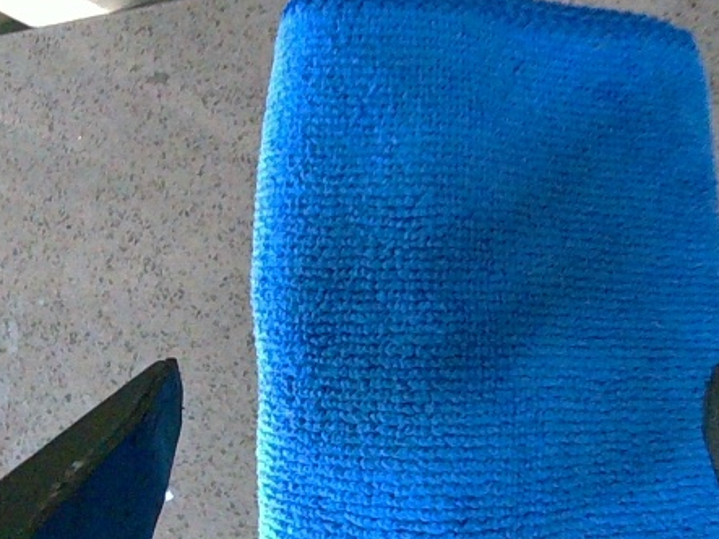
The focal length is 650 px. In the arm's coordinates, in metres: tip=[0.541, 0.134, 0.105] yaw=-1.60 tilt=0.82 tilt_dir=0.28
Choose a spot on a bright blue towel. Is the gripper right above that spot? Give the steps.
Bright blue towel: pixel (494, 323)
Spot straight below the gripper: (466, 394)
Gap right in the picture ~ 0.005 m
Gap up in the picture ~ 0.015 m
Picture right, in the arm's axes = (cos(yaw), sin(yaw)) = (cos(-1.60), sin(-1.60)) = (-0.029, -1.000)
Picture up, in the arm's axes = (-sin(yaw), cos(yaw)) = (1.000, -0.029)
Move = gap right * picture right + gap up * picture up = 0.005 * (-0.029, -1.000) + 0.015 * (1.000, -0.029) = (0.015, -0.005) m
Goal = tip + move = (0.541, 0.134) + (0.015, -0.005) = (0.556, 0.129) m
Length of the move = sqrt(0.015**2 + (-0.005)**2) = 0.016 m
Lined up (within 0.02 m)? 0.016 < 0.02, so yes
